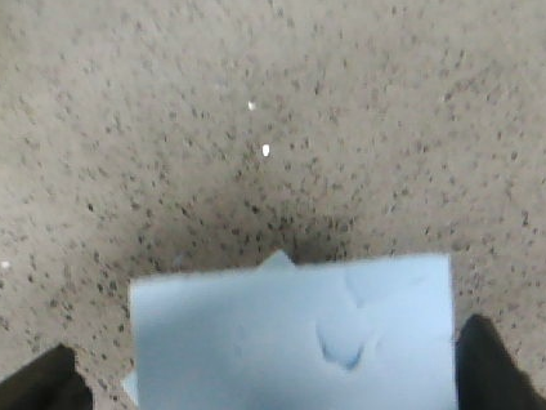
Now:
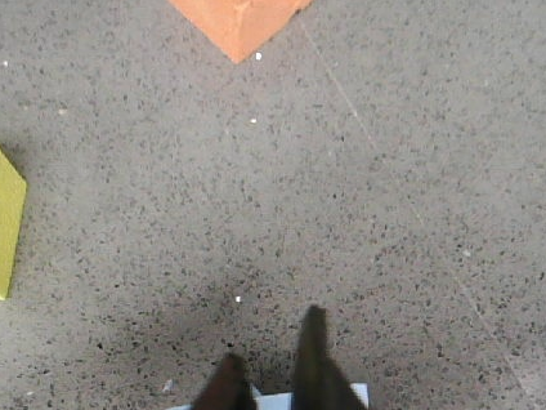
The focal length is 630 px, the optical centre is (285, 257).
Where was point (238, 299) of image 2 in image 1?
[266, 150]
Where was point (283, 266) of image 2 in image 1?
[324, 106]
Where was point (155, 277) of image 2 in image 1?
[157, 120]
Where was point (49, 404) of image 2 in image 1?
[30, 278]
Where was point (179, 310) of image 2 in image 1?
[190, 163]
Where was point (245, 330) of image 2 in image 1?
[274, 190]
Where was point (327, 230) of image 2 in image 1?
[383, 57]
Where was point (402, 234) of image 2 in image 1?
[483, 63]
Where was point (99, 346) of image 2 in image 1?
[89, 207]
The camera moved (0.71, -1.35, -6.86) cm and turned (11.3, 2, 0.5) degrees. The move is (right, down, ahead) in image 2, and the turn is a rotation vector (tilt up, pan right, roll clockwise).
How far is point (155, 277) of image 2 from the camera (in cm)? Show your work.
Match in image 1: (157, 120)
Lens distortion: small
With the camera's turn undone = (157, 120) rotated by (-11.3, -2, -0.5) degrees = (136, 247)
Shift in y = 247 - 277 = -30 px
Pixels from centre = 247 - 257 = -10 px
Depth = (focal length · move down - pixels from centre · move ahead) / shift = (630 · (-1.35) - (-10) · (-6.86)) / (-30) = (-850.5 - 68.6) / (-30) = -919.1 / (-30) = 30.6 cm
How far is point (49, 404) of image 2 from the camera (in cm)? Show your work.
Match in image 1: (30, 278)
Lens distortion: small
With the camera's turn undone = (30, 278) rotated by (-11.3, -2, -0.5) degrees = (-3, 409)
Shift in x = -3 - 49 = -52 px
Pixels from centre = -3 - 285 = -288 px
Depth = (focal length · move right - pixels from centre · move ahead) / shift = (630 · 0.71 - (-288) · (-6.86)) / (-52) = (447.3 - 1975.68) / (-52) = -1528.38 / (-52) = 29.4 cm
